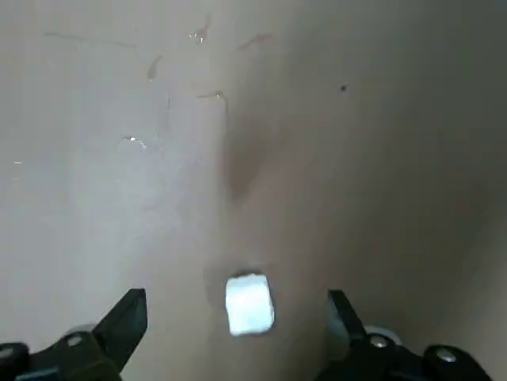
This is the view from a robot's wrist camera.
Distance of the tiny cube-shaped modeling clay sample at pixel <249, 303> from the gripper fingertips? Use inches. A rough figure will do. 3
